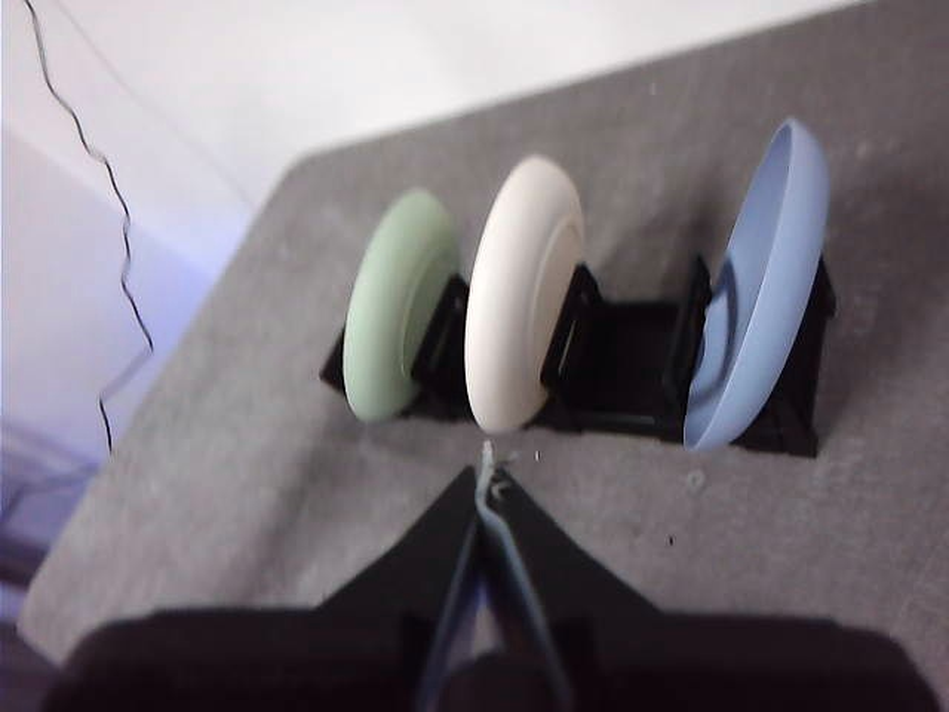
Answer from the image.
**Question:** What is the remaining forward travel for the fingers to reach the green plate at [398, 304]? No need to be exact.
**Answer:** Projected onto the approach axis, the distance from the fingertips to the green plate at [398, 304] comes to 36 cm.

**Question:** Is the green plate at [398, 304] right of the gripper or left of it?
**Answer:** For alignment with the green plate at [398, 304], the direction of travel is left.

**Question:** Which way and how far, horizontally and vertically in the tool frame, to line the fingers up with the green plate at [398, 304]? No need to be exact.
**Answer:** The alignment correction needed for the green plate at [398, 304] in the end effector's frame is 6 cm left and 7 cm down.

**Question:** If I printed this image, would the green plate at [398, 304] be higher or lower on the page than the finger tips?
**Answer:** In the image, the green plate at [398, 304] appears higher than the finger tips.

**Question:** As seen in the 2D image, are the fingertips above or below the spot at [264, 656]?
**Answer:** In the 2D image, the fingertips are above the spot at [264, 656].

